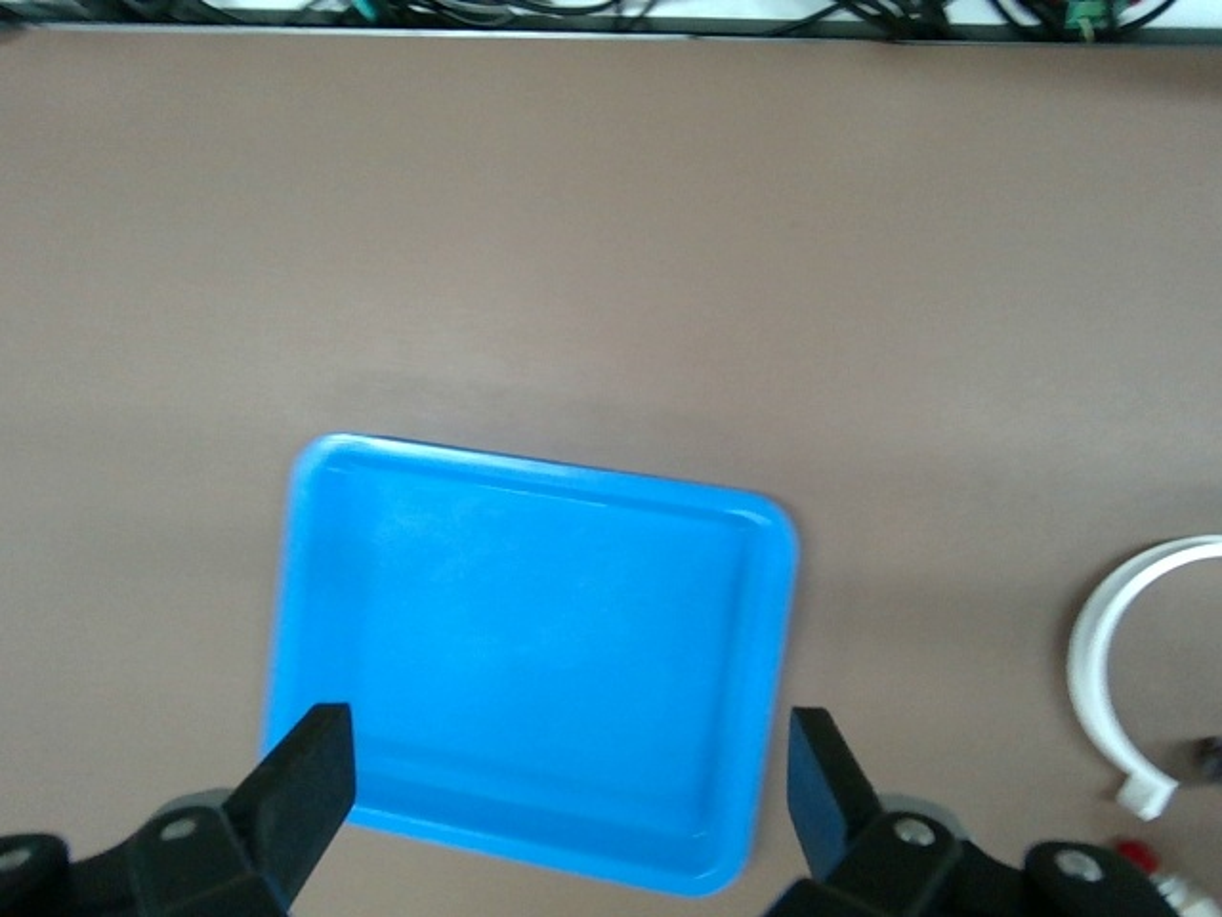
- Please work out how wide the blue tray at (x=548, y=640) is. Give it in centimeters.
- About 33.6 cm
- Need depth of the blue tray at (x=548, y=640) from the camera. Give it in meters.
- About 0.506 m
